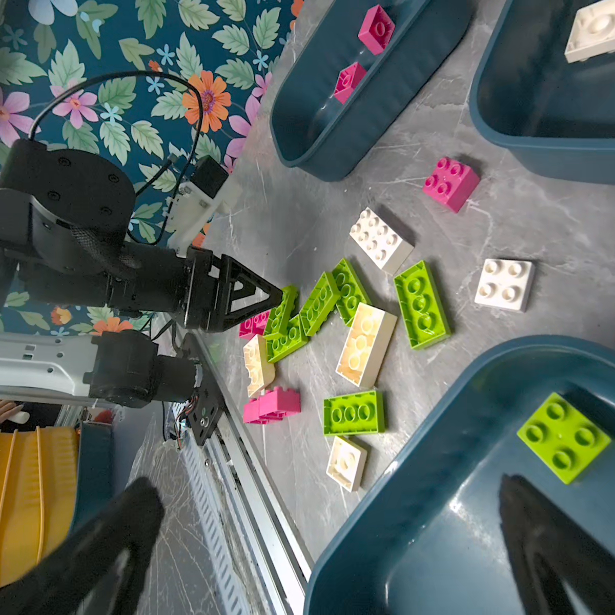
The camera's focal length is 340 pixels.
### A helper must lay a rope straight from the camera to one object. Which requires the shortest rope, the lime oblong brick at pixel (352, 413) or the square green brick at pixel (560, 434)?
the square green brick

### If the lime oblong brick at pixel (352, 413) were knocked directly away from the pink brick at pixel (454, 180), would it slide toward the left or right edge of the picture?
left

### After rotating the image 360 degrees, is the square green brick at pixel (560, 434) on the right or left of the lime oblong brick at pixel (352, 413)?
right

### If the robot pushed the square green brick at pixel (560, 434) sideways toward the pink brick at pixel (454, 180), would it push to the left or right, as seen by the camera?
left

